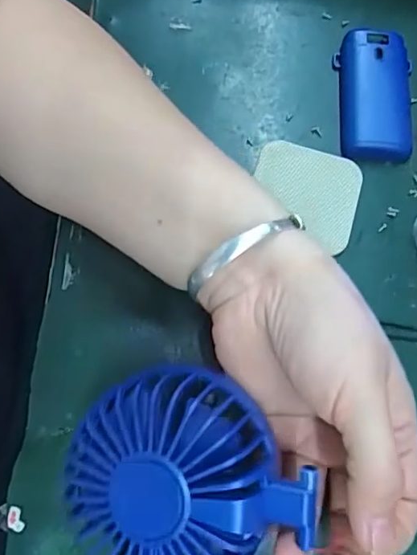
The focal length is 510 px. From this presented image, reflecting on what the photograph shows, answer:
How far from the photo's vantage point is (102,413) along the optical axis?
222mm

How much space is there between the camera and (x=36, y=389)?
0.930 feet

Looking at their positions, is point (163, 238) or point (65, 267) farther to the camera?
point (65, 267)

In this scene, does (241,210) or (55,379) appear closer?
(241,210)

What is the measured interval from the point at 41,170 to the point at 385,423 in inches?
7.75

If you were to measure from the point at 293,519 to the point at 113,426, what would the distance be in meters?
0.08

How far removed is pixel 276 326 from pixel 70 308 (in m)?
0.13

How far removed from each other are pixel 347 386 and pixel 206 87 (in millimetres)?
218

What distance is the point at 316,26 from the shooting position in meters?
0.34

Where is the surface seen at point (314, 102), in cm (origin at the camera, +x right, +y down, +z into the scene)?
(7.0, -11.6, 32.4)

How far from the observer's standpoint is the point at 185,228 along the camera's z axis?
23.7 centimetres

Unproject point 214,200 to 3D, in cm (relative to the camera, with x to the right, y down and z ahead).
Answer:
(0.3, -3.7, 23.5)

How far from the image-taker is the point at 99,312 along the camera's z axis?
0.29m

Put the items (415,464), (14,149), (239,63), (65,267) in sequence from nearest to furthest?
(415,464) < (14,149) < (65,267) < (239,63)

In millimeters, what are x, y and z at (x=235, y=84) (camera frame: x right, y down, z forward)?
(18, -129, 329)

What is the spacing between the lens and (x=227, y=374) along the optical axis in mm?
235

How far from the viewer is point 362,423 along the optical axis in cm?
19.3

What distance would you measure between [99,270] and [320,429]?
14.6cm

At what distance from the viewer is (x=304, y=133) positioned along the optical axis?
322 millimetres

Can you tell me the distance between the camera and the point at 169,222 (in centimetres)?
23.8

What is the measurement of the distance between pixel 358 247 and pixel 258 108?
11.1cm

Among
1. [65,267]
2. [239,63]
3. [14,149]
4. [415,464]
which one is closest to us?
[415,464]
